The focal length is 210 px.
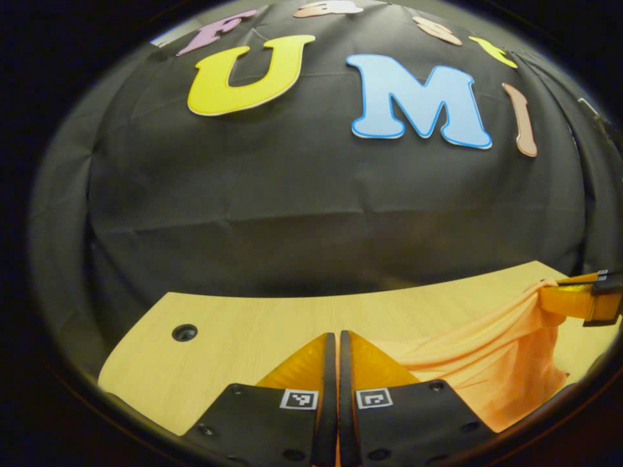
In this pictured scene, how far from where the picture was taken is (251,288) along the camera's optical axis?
483 mm

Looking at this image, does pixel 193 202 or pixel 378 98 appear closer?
pixel 378 98

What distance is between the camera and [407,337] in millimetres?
272

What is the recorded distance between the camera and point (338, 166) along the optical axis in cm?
41.5

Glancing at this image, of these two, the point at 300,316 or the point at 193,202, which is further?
the point at 193,202

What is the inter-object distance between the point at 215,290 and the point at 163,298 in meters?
0.152

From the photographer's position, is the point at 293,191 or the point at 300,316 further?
the point at 293,191

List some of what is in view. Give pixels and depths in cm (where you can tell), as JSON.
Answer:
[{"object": "wooden table", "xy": [232, 330], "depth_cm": 32.7}, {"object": "orange shirt", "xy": [485, 354]}, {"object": "black cloth wall", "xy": [322, 214], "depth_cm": 43.6}]

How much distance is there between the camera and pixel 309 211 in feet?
1.432

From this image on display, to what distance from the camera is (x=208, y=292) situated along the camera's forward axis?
493 millimetres

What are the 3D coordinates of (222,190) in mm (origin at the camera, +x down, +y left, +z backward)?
(-112, 205, -437)

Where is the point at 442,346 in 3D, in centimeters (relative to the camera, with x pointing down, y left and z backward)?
(19.3, -19.0, -21.9)

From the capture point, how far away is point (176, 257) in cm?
47.1

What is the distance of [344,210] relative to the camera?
431 millimetres

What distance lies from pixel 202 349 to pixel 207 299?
169 millimetres

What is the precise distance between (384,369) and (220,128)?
557 mm

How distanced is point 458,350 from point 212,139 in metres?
0.674

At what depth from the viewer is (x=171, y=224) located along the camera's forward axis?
0.451 meters
